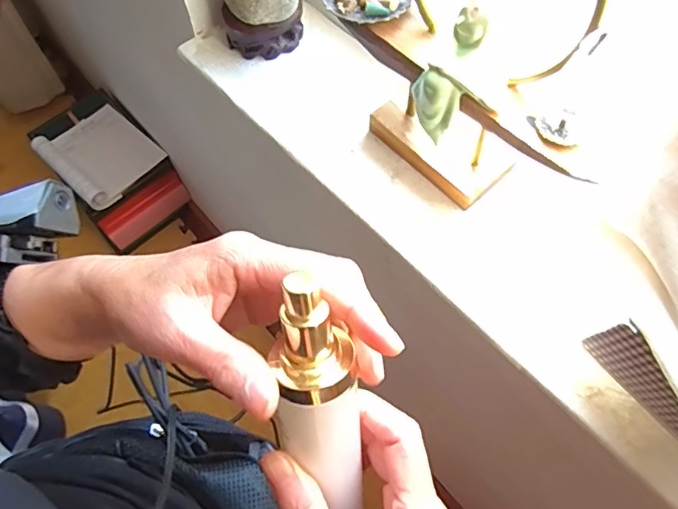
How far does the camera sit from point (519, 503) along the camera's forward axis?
1.097 metres

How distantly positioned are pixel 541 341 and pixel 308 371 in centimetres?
28.2

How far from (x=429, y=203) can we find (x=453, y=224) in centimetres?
3.0

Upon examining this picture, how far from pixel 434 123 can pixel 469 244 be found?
117 mm

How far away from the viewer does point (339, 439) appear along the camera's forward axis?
0.250m

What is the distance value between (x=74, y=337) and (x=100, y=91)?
1.308 m

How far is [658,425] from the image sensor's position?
0.401 meters

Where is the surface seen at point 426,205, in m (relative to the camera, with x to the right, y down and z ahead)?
(0.083, -0.047, 0.487)

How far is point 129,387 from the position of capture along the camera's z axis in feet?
2.054

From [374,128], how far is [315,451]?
348 millimetres

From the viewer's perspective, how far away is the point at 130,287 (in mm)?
237

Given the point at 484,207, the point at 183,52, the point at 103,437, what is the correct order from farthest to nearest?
the point at 183,52 → the point at 484,207 → the point at 103,437

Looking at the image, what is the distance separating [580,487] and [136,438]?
954mm

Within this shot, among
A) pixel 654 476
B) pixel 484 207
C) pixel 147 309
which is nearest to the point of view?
pixel 147 309

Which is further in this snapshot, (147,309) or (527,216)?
(527,216)

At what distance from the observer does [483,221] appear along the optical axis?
478mm

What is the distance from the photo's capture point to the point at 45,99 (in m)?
1.673

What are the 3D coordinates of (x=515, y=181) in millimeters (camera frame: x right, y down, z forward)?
(164, -69, 479)

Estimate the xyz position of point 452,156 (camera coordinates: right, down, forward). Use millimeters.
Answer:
(107, -94, 481)

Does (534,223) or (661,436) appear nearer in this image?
(661,436)

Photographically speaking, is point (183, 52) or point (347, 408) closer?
point (347, 408)

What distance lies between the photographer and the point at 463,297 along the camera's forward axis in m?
0.458

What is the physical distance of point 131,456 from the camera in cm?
41.6
